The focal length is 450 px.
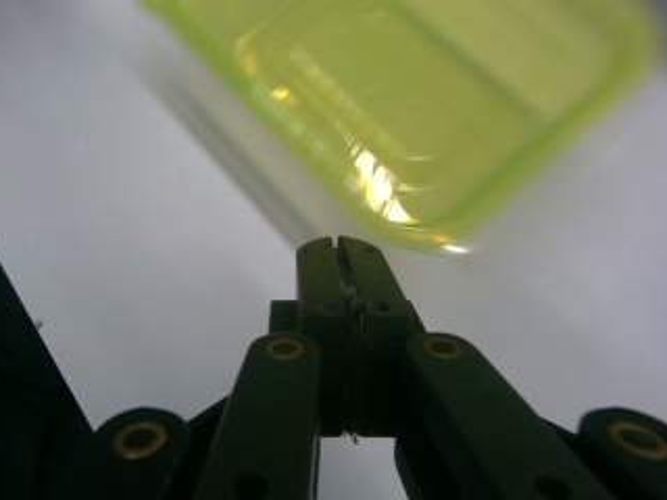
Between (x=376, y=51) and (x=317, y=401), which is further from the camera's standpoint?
(x=376, y=51)

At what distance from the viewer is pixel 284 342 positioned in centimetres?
7.5

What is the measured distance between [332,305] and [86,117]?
18.0 centimetres

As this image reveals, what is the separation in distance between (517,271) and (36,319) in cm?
19.4

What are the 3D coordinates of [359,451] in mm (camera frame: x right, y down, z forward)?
(9, 72, 162)

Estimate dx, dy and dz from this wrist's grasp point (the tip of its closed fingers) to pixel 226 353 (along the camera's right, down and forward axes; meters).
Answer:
(-0.041, 0.034, 0.060)

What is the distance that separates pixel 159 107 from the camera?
0.202m

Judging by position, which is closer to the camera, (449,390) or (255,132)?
(449,390)

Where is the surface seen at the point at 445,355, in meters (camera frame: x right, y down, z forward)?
(0.017, 0.017, 0.073)

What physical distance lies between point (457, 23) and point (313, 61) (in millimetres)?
66

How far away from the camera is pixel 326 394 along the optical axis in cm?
7.8

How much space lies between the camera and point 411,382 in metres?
0.070

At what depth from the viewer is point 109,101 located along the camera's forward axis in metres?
0.203

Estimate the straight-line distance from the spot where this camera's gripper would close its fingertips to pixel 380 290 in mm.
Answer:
26

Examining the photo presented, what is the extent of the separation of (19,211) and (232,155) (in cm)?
9.9

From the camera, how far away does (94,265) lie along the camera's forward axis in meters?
0.184

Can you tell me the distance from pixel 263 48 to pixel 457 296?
14.0 centimetres

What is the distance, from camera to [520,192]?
0.608 feet

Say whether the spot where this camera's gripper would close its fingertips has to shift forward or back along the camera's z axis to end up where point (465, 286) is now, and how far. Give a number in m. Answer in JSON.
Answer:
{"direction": "forward", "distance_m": 0.064}

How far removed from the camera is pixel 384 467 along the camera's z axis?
0.161 meters

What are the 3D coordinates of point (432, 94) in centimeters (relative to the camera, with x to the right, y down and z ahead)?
(4.2, -6.7, 19.8)

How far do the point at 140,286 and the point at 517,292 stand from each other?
0.487ft

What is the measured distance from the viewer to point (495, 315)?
0.173 meters

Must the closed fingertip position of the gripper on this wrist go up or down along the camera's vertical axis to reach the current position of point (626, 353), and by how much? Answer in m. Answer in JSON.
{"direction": "down", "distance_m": 0.030}

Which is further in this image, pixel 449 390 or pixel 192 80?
pixel 192 80
